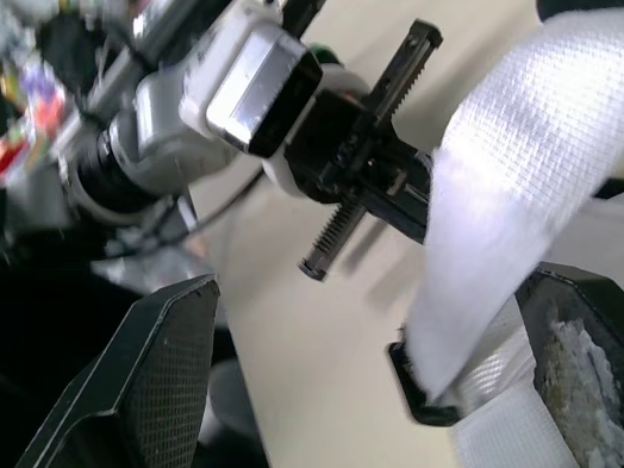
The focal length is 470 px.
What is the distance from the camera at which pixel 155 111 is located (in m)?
0.273

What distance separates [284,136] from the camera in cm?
18.7

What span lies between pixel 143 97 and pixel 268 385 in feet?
0.606

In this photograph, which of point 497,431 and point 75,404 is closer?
point 75,404

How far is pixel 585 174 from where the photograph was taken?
76mm

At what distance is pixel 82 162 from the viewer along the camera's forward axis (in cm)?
30.4

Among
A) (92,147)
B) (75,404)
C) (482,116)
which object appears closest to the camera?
(75,404)

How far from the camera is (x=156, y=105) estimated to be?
27.4 centimetres

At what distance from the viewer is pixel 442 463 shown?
170 millimetres

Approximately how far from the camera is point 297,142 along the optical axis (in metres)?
0.195

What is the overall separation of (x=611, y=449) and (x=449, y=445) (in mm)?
118

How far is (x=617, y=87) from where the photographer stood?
75 millimetres

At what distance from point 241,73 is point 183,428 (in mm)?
117

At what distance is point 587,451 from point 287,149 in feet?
0.505

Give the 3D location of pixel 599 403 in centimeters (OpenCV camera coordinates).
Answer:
(4.3, 2.5, 6.7)

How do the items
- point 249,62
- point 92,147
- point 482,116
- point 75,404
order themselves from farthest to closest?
point 92,147 → point 249,62 → point 482,116 → point 75,404

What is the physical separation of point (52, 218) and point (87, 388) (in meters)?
0.296

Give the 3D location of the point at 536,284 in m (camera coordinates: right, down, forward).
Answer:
(0.043, 0.010, 0.088)

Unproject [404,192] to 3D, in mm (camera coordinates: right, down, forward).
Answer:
(37, -16, 186)

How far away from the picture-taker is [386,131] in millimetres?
193

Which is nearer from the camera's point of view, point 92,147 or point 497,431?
point 497,431

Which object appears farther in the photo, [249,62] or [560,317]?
[249,62]

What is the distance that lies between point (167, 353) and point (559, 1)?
229mm
